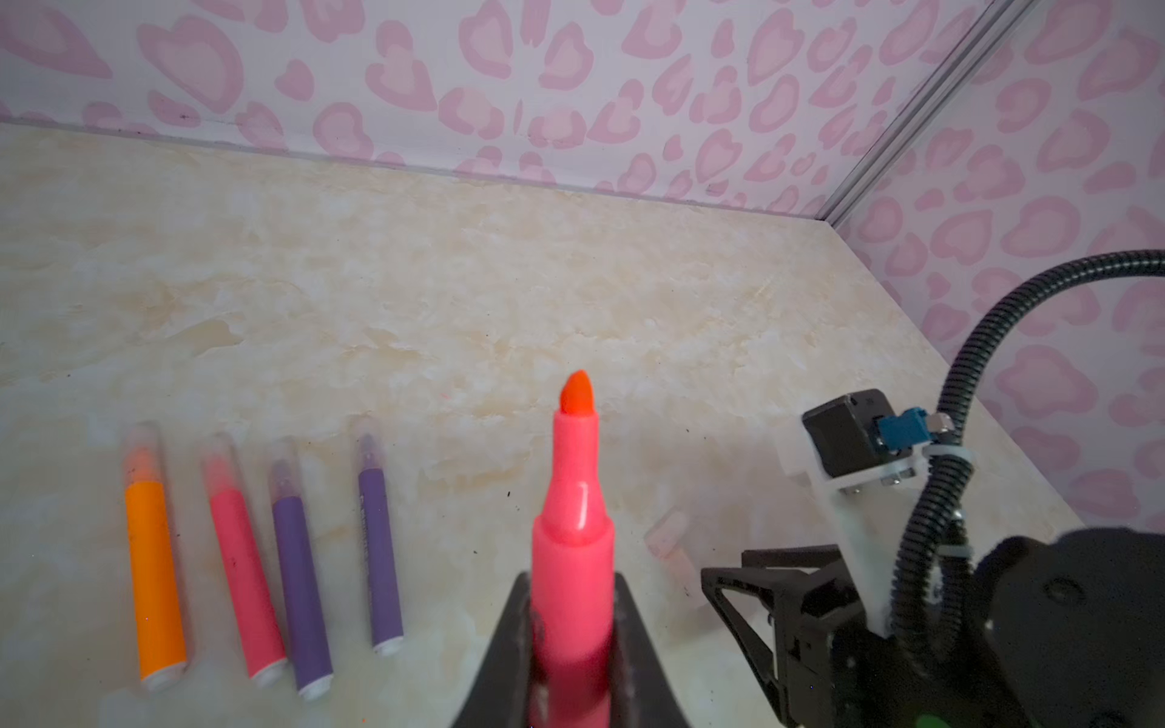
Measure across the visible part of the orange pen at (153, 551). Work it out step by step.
Actual size ≈ 14.0 cm
Edges: (142, 423), (165, 687)
Size in pixels = √((165 - 142)² + (687 - 423)²) = 265 px
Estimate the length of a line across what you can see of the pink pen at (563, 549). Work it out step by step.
Actual size ≈ 1.4 cm
Edges: (532, 549), (613, 549)
Size in pixels = 613 - 532 = 81 px
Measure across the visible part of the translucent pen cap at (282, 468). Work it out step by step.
Actual size ≈ 3.5 cm
Edges: (277, 440), (288, 496)
Size in pixels = √((288 - 277)² + (496 - 440)²) = 57 px
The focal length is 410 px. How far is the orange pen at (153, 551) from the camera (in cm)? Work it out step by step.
Distance from the camera = focal length × actual size / size in pixels = 410 × 14.0 / 265 = 21.7 cm
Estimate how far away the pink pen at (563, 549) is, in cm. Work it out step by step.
Distance from the camera = focal length × actual size / size in pixels = 410 × 1.4 / 81 = 7.1 cm
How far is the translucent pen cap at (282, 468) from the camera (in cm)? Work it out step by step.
Distance from the camera = focal length × actual size / size in pixels = 410 × 3.5 / 57 = 25.2 cm
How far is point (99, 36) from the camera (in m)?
0.35
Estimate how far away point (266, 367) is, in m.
0.29
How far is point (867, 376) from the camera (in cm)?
50.0
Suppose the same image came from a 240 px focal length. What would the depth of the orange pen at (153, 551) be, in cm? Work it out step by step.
Distance from the camera = focal length × actual size / size in pixels = 240 × 14.0 / 265 = 12.7 cm
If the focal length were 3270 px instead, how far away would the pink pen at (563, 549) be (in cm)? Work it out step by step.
Distance from the camera = focal length × actual size / size in pixels = 3270 × 1.4 / 81 = 56.5 cm
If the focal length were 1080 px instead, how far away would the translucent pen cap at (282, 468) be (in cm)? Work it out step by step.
Distance from the camera = focal length × actual size / size in pixels = 1080 × 3.5 / 57 = 66.3 cm
